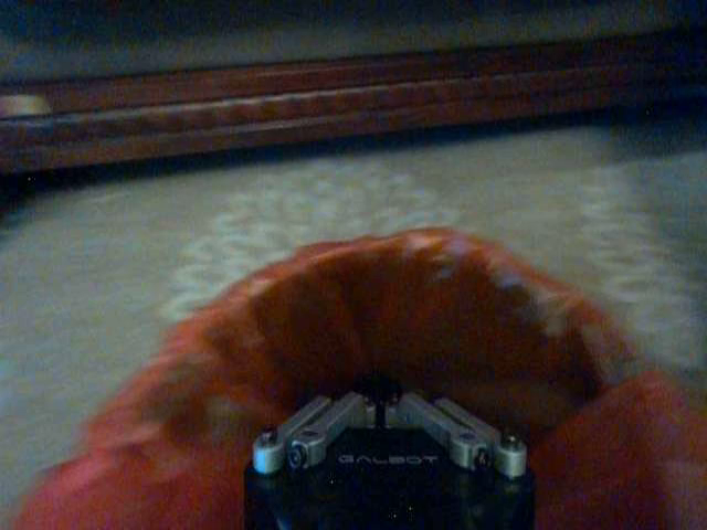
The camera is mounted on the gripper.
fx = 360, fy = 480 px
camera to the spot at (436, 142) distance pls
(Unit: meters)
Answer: 0.686
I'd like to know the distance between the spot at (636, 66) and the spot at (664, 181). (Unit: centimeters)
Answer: 16.5
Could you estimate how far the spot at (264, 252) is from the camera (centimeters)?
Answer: 53.1
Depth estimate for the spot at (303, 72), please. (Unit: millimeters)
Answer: 491
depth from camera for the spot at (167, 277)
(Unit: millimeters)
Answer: 497
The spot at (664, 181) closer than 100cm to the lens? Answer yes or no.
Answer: Yes.
